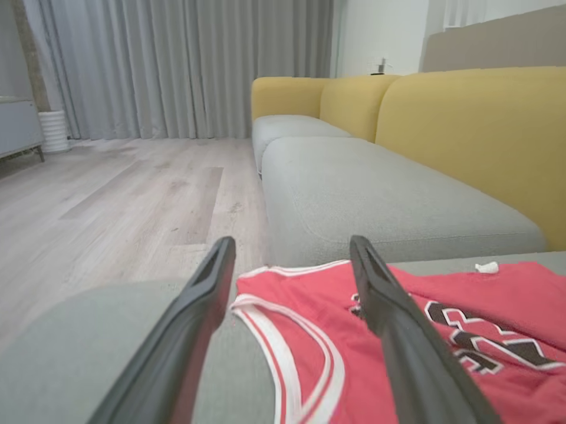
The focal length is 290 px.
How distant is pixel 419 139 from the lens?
1.145 m

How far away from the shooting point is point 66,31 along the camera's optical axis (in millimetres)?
2870

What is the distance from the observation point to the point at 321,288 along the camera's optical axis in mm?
328

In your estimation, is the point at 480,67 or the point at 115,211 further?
the point at 115,211

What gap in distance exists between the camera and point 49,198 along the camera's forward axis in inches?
63.39

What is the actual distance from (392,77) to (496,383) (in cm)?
161.0

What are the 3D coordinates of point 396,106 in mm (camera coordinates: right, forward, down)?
(526, 1333, -488)

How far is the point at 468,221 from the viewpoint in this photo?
580 millimetres

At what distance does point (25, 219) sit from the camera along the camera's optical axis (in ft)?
4.432

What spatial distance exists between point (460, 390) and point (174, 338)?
0.061 metres

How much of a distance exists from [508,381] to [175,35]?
3.668m

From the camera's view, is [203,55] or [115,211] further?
[203,55]

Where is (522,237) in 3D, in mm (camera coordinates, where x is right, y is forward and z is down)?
(500, 573, 53)

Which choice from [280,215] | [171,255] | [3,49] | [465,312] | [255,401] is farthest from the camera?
[3,49]

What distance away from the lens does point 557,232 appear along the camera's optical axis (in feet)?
1.990

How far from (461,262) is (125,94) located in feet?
11.931

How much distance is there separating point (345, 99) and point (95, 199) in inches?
64.70

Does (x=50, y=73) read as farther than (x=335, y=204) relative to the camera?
Yes

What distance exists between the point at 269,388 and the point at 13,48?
3.467 metres

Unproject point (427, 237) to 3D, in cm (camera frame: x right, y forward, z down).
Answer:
(27.8, 54.4, 4.9)

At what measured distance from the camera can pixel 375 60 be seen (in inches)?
86.37

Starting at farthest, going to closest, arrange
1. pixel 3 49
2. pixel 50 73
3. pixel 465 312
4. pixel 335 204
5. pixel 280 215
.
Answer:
1. pixel 50 73
2. pixel 3 49
3. pixel 280 215
4. pixel 335 204
5. pixel 465 312

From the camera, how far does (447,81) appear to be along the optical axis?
1.028m
